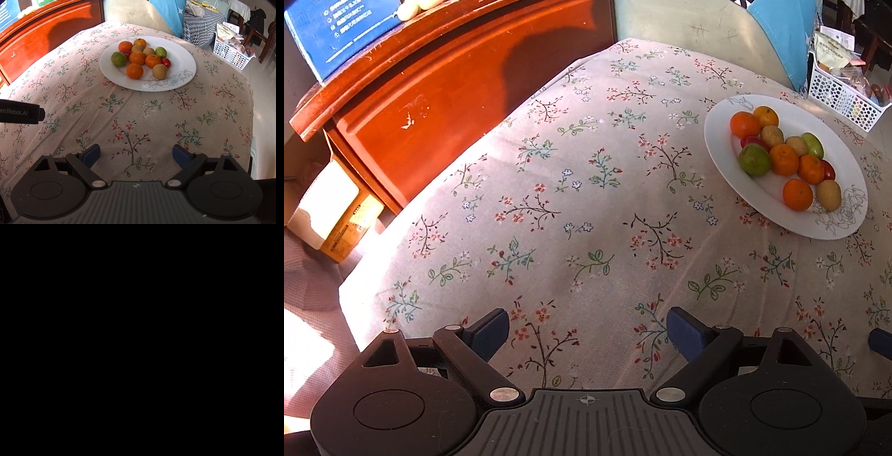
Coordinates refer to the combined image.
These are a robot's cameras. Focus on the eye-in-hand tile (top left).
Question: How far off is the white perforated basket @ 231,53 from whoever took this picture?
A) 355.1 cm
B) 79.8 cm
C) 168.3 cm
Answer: B

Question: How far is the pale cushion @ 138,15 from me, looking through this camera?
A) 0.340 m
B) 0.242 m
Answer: A

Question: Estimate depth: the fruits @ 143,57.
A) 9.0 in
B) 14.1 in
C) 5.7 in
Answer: A

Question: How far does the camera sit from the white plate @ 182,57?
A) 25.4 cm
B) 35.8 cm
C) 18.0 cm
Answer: A

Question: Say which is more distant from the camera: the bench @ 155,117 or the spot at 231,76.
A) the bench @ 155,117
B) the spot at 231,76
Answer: B

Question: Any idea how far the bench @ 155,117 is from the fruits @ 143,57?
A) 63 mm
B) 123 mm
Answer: B

